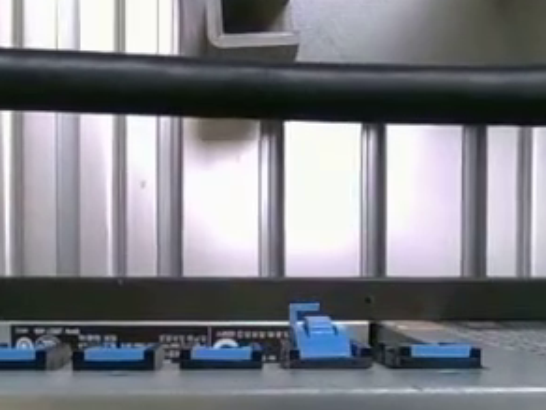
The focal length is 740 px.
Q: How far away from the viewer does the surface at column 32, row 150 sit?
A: 284 mm
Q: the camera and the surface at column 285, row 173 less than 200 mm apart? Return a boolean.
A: false
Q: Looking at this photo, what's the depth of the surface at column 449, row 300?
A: 271 mm
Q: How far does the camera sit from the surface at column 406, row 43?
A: 292 mm
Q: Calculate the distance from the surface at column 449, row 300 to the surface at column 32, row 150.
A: 167 mm
